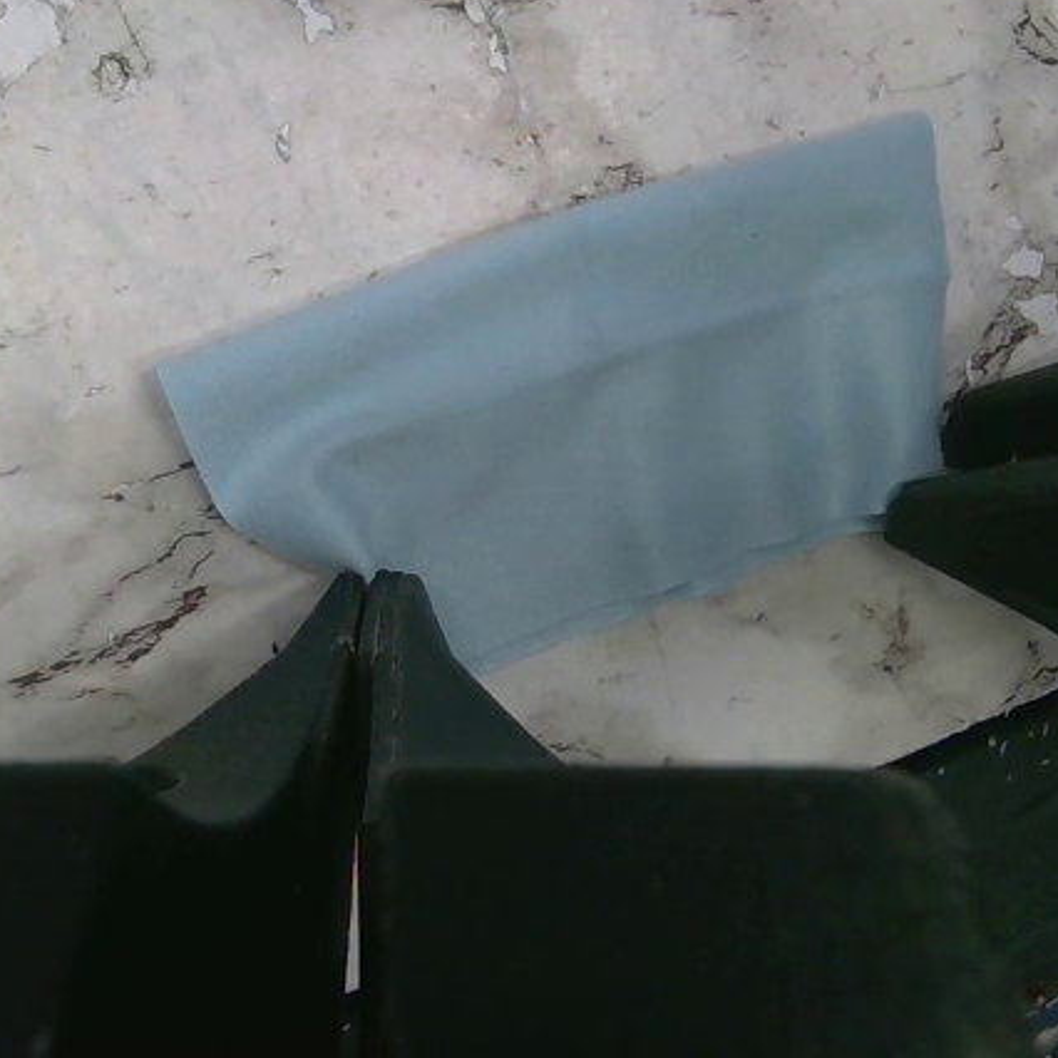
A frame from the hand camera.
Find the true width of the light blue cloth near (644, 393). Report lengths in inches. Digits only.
2.6
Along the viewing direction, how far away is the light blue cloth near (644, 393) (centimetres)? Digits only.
16.0
